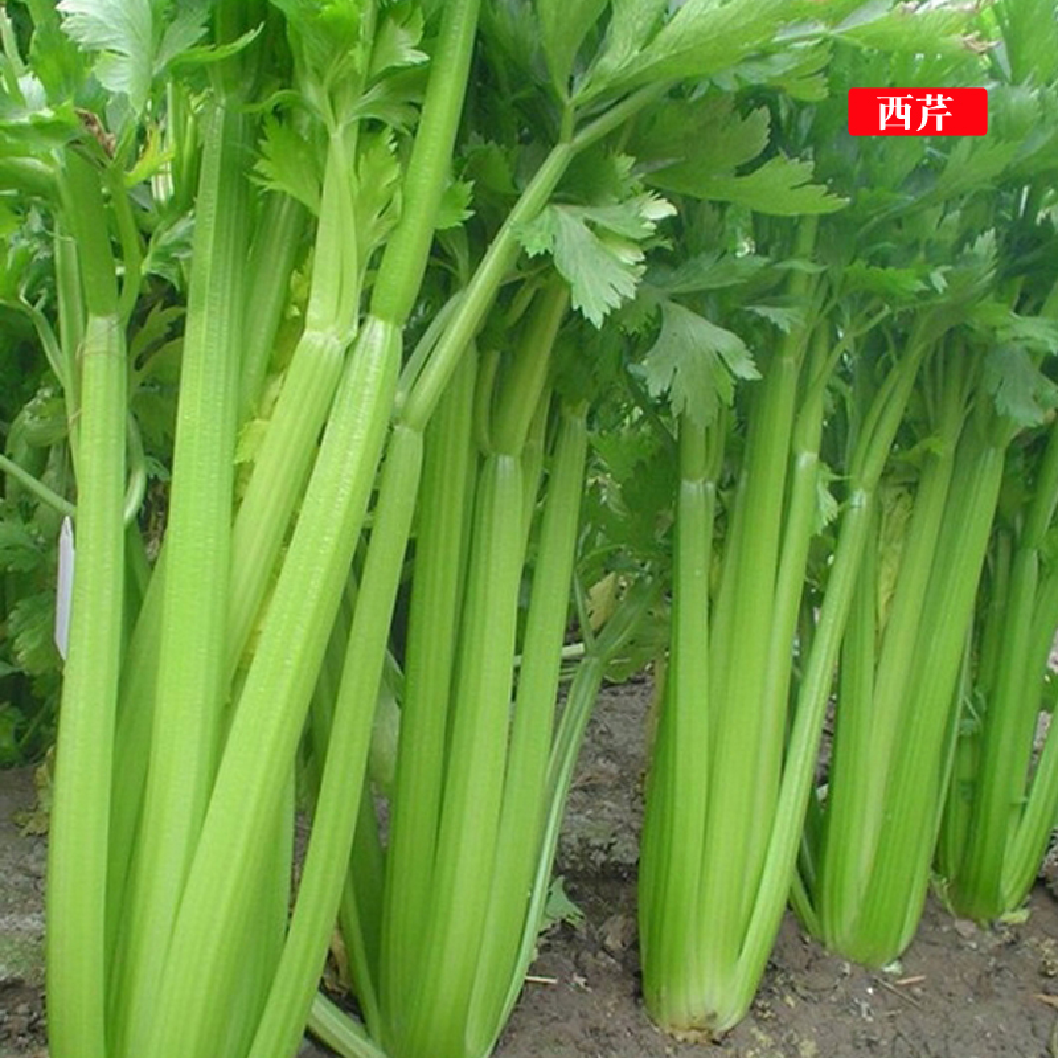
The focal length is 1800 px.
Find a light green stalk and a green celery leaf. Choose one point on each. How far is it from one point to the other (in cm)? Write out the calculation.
Light green stalk: pixel (426, 689), depth ≈ 99.5 cm
Green celery leaf: pixel (595, 249), depth ≈ 91.6 cm
Offset across the image ≈ 24.8 cm
Depth offset = 99.5 - 91.6 = 7.9 cm
Total distance = √(offset across the image² + depth offset²) = √(24.8² + 7.9²) = 26.0 cm
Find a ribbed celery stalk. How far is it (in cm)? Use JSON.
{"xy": [269, 467], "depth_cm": 89.5}
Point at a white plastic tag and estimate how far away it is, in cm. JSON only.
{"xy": [64, 585], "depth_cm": 95.4}
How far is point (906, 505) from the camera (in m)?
1.248
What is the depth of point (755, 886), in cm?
112.1
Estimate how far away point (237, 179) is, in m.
0.903
